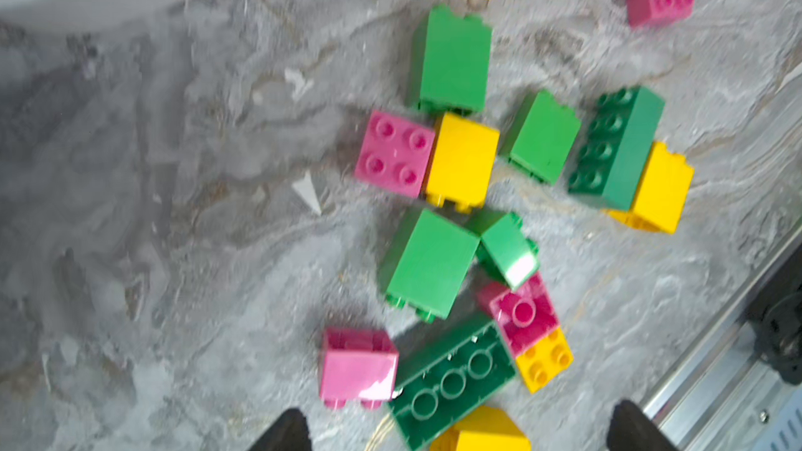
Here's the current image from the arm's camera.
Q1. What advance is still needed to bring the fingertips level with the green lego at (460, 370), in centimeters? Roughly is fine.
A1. about 9 centimeters

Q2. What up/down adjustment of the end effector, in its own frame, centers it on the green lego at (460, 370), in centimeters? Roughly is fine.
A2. 8 centimeters down

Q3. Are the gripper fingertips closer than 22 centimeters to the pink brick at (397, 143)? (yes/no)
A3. yes

